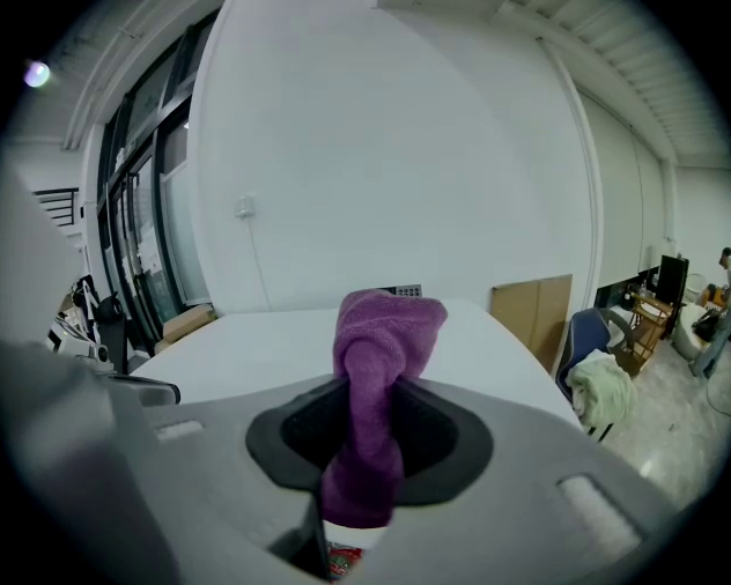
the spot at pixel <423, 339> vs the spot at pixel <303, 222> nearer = the spot at pixel <423, 339>
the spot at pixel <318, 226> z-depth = 68.9 cm
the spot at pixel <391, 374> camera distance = 9.8 cm
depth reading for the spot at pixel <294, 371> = 35.0 cm
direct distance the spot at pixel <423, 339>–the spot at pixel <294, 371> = 34.3 cm
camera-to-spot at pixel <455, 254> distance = 69.6 cm
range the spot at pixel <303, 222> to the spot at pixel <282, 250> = 15.6 cm
